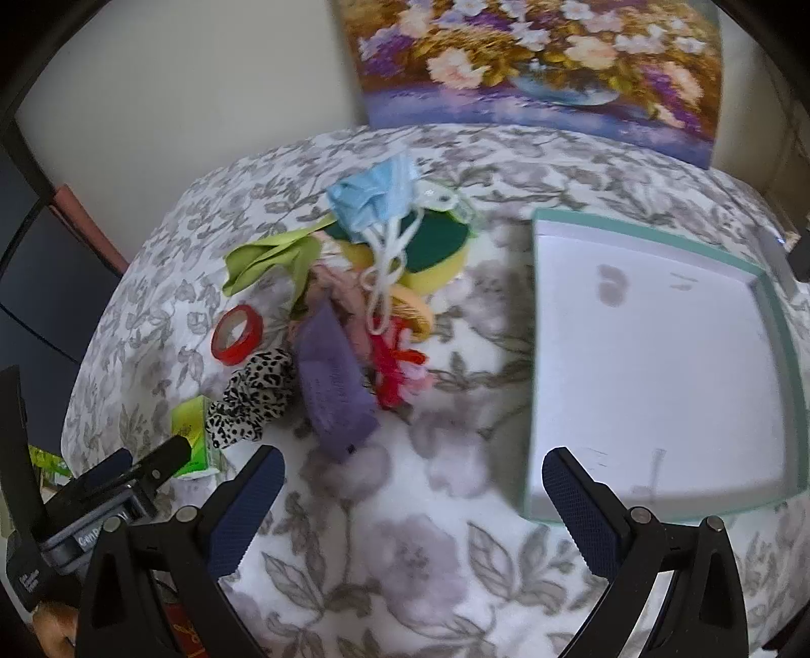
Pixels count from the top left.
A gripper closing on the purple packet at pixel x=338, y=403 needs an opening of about 3.7 centimeters.
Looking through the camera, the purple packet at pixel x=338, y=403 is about 17.6 centimeters away.
